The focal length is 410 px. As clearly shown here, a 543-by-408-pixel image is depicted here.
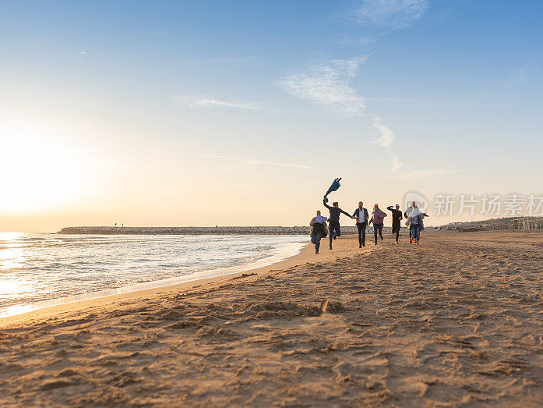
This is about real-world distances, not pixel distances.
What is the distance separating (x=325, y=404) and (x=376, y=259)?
9.54 m

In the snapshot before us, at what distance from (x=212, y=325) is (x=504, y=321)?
131 inches

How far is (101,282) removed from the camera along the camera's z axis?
10542 millimetres

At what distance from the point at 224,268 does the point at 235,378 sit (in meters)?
10.6

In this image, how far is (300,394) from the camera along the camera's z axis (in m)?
2.77

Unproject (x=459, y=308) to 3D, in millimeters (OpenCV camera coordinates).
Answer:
(2434, 1358, 5303)

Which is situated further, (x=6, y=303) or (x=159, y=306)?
(x=6, y=303)

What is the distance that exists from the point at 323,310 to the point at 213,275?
6641 mm

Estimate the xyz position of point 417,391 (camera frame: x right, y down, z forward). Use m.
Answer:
(1.01, 1.30, 2.84)

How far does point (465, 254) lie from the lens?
13.2m

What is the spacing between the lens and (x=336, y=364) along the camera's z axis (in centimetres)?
333

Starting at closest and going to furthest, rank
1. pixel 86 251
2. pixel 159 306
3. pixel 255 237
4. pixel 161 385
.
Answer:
pixel 161 385, pixel 159 306, pixel 86 251, pixel 255 237

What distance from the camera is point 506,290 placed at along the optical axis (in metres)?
6.51

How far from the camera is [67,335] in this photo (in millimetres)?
4120

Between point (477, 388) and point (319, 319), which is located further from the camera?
point (319, 319)

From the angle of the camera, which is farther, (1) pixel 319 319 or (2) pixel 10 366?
(1) pixel 319 319

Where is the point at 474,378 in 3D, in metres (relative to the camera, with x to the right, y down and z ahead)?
(1.52, 1.31, 3.07)

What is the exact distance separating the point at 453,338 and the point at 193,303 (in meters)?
3.29

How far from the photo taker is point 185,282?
9.95 m

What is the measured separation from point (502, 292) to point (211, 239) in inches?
1850

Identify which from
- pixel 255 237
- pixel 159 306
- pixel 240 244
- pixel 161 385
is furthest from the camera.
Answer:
pixel 255 237

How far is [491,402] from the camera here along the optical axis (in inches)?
106

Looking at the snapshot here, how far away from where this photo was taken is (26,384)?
2929 mm
